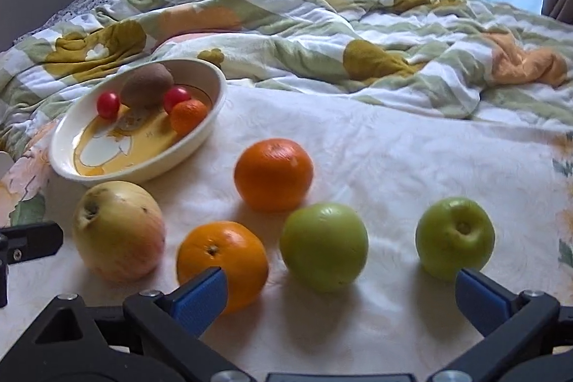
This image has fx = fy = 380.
Q: The green apple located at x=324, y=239 is where the bowl located at x=192, y=72 needs to go. Does it have to move closer to the camera or farther from the camera?
1. closer 2. farther
A: 1
Q: In the camera view, which way is the small orange located at x=186, y=115 from the green apple: left or right?
1. left 2. right
A: 1
Q: If the robot picked up the bowl located at x=192, y=72, would it need to carry it left or right to reach the green apple?
1. right 2. left
A: 1
Q: Can you tell whether the small orange located at x=186, y=115 is farther from the camera or closer to it than the green apple?
1. farther 2. closer
A: 1
Q: Is the green apple narrow enough for a parallel gripper with a 20 mm stroke?
1. Yes 2. No
A: 2
